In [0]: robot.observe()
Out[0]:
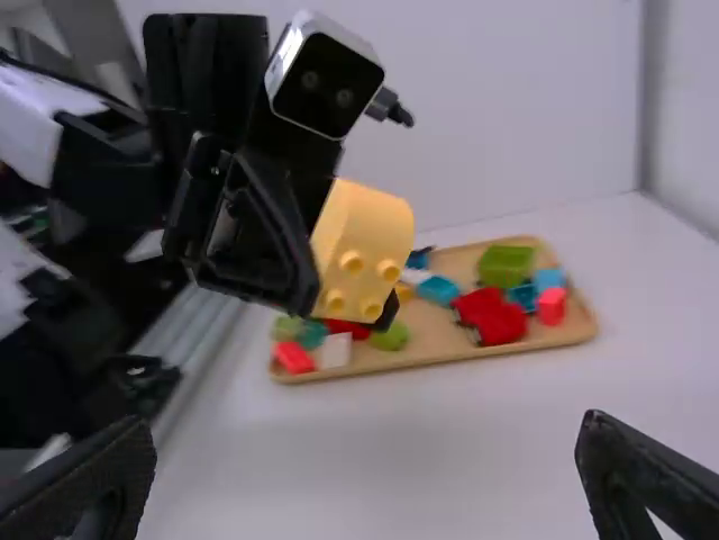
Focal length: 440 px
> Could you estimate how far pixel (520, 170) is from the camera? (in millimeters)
Pixel (520, 170) sits about 753 millimeters away.
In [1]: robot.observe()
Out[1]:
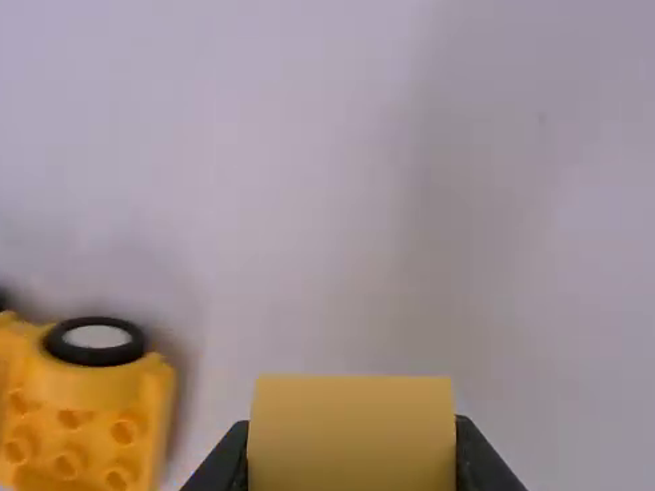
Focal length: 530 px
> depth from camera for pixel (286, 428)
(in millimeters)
The camera is 82 millimeters from pixel (286, 428).
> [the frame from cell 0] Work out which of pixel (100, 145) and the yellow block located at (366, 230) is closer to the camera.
It looks like the yellow block located at (366, 230) is nearer.
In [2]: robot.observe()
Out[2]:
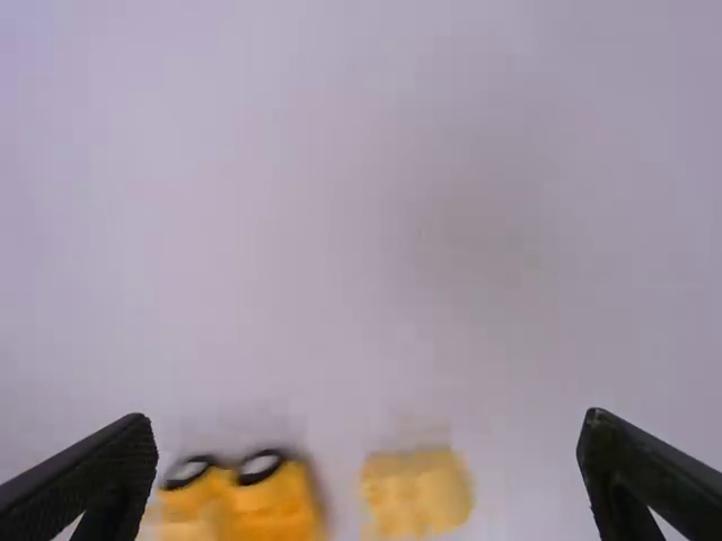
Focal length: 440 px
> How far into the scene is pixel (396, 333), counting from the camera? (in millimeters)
It's roughly 209 millimeters from the lens.
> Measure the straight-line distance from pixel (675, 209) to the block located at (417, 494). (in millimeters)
Close to 162 millimeters.
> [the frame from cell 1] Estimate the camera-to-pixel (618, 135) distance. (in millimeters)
Depth: 134 millimeters.
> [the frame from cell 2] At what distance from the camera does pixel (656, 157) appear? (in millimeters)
Roughly 164 millimeters.
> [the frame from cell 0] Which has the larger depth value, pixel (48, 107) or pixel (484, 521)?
Pixel (484, 521), by depth.
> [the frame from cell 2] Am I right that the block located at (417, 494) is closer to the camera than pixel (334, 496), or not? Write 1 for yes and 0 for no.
1
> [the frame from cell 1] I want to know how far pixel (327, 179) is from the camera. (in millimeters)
Depth: 148 millimeters.
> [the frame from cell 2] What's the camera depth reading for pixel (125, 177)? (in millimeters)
Its depth is about 232 millimeters.
